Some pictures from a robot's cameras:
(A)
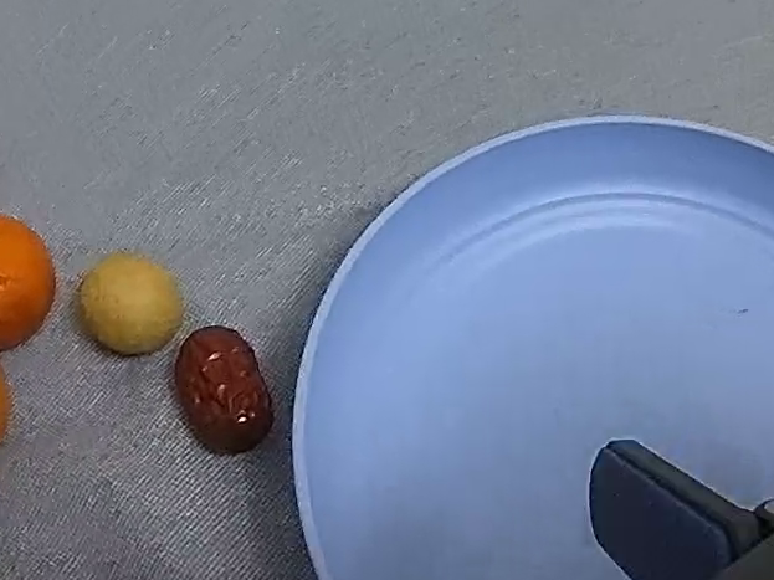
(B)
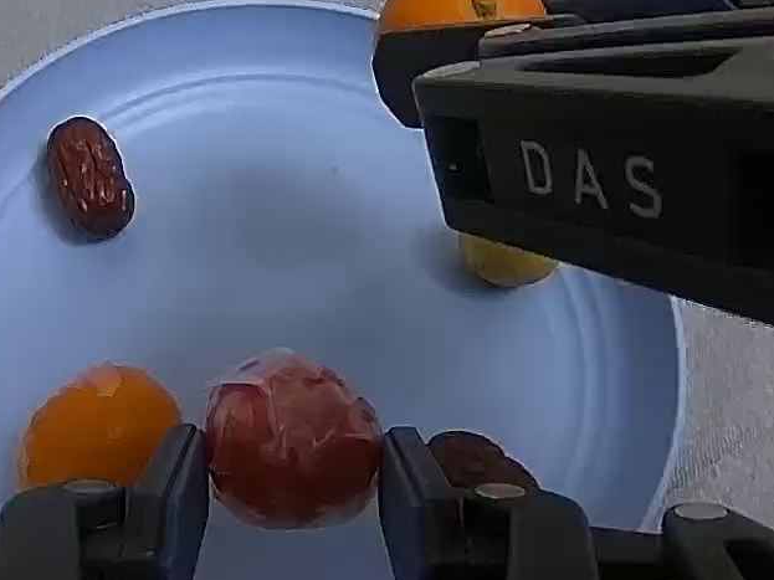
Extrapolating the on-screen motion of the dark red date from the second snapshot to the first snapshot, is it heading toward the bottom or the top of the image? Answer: the bottom
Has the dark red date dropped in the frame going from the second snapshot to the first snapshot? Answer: yes
